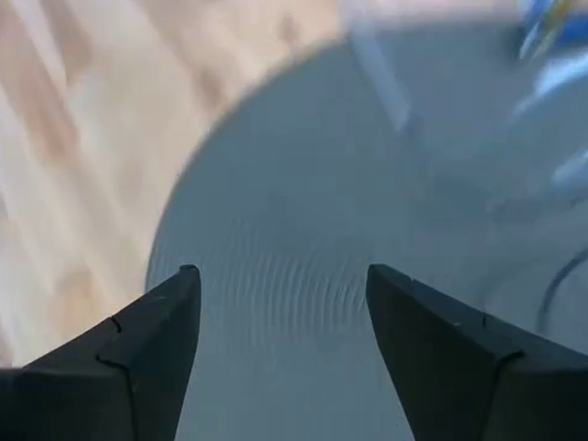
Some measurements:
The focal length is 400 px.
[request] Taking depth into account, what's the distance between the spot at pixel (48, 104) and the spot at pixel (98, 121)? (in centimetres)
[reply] 5.3 cm
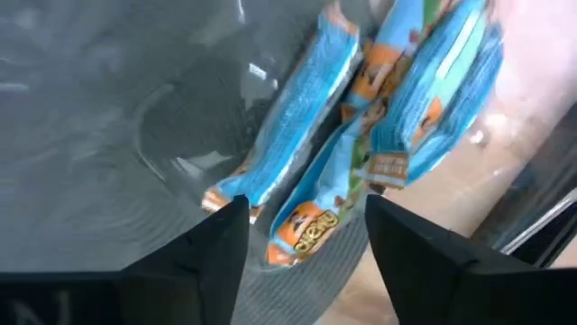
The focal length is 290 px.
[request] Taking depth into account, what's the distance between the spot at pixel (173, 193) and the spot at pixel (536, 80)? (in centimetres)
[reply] 27.6 cm
